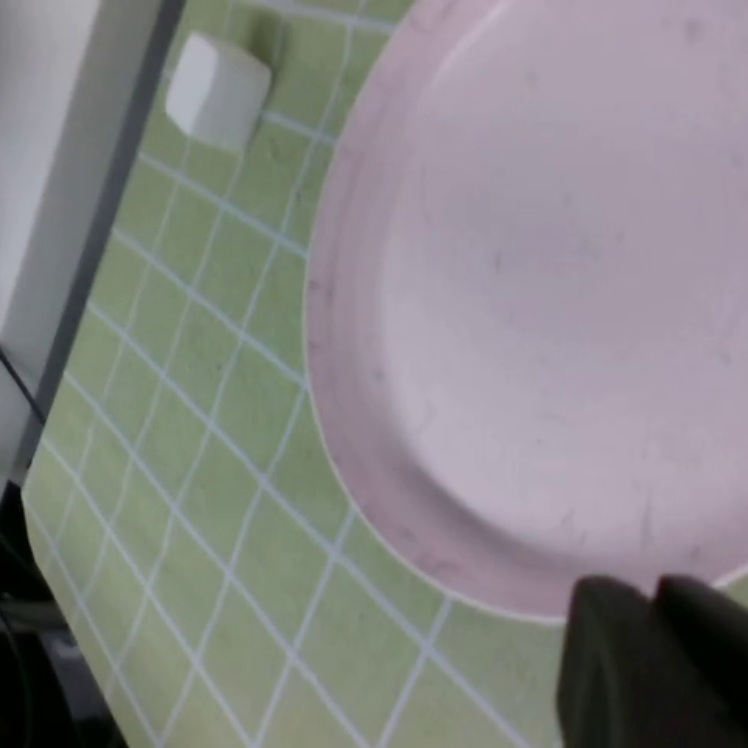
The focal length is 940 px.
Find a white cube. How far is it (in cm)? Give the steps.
Position in the image: (220, 84)
Edge pixels: (199, 139), (233, 46)
Span in the image = sqrt((233 - 199)^2 + (139 - 46)^2) = 99 px
True span ≈ 3.7 cm
Depth = focal length * true span / span in the image = 940 * 3.7 / 99 = 35.1 cm
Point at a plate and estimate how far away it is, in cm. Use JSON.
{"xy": [535, 295], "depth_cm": 25.4}
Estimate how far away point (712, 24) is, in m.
0.223
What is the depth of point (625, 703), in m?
0.088
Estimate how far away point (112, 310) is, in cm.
46.4
